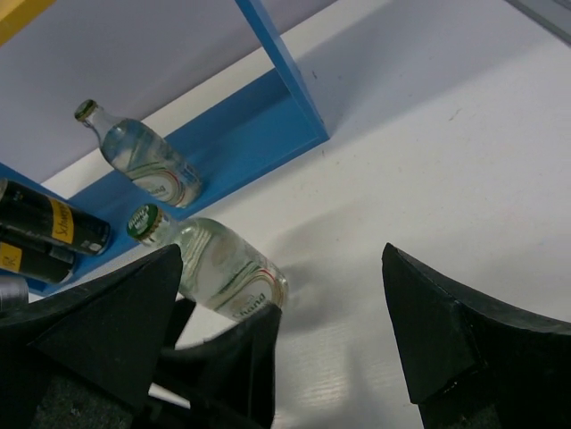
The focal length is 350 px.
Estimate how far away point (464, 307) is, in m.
0.082
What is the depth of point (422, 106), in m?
0.392
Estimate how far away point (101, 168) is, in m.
0.688
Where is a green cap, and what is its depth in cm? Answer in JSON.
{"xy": [144, 221], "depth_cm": 24.3}
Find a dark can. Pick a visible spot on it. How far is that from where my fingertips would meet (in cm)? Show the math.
Where the fingertips would meet: at (280, 256), depth ≈ 14.9 cm
Dark can: at (30, 214), depth ≈ 43.1 cm
Forward = object depth - fingertip depth = 43.1 - 14.9 = 28.2 cm
Right of the fingertips ≈ -32.0 cm
Down from the fingertips ≈ -1.7 cm
Distance = √(forward² + right² + down²) = √(28.2² + (-32.0)² + (-1.7)²) = 42.7 cm
